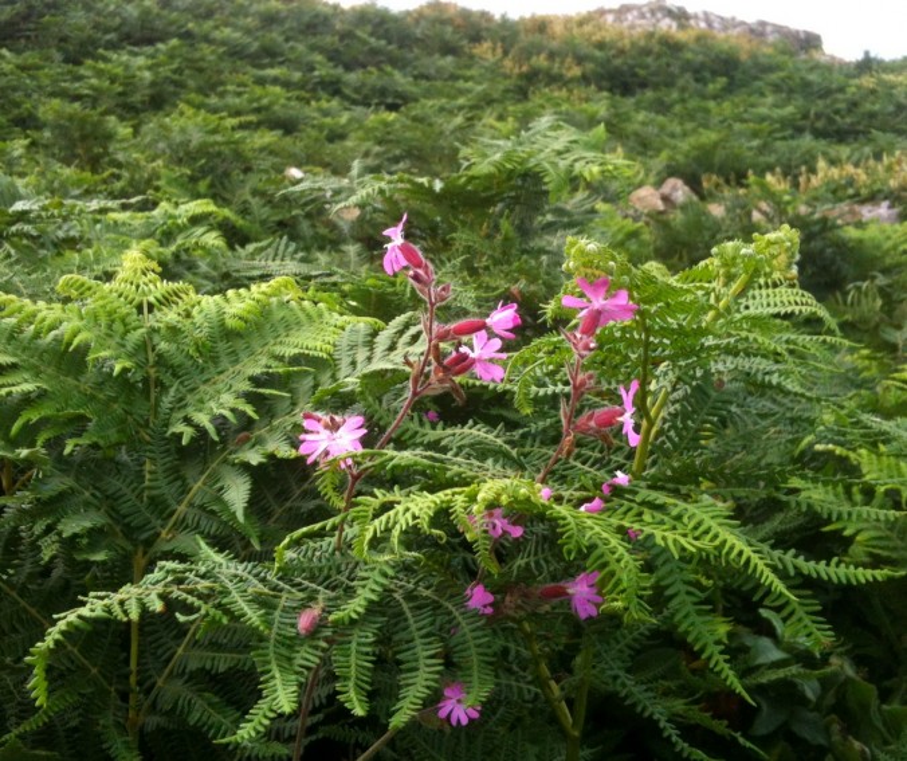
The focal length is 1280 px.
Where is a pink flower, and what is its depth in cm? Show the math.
Position in the image: (600, 305)
Opposite edges: (561, 302), (637, 308)
Apparent size = sqrt((637 - 561)**2 + (308 - 302)**2) = 76 px
Actual size ~ 2.4 cm
Distance from the camera = focal length * actual size / apparent size = 1280 * 2.4 / 76 = 40.4 cm
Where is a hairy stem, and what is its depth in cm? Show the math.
Position in the image: (399, 418)
Opposite edges: (334, 549), (434, 297)
Apparent size = sqrt((434 - 334)**2 + (549 - 297)**2) = 271 px
Actual size ~ 8.9 cm
Distance from the camera = focal length * actual size / apparent size = 1280 * 8.9 / 271 = 42.0 cm
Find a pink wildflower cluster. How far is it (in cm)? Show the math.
Position in the image: (585, 346)
Opposite edges: (595, 282), (605, 442)
Apparent size = sqrt((605 - 595)**2 + (442 - 282)**2) = 160 px
Actual size ~ 5.0 cm
Distance from the camera = focal length * actual size / apparent size = 1280 * 5.0 / 160 = 40.0 cm
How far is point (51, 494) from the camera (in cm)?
45.7
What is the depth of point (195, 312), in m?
0.508
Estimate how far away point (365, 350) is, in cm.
49.7
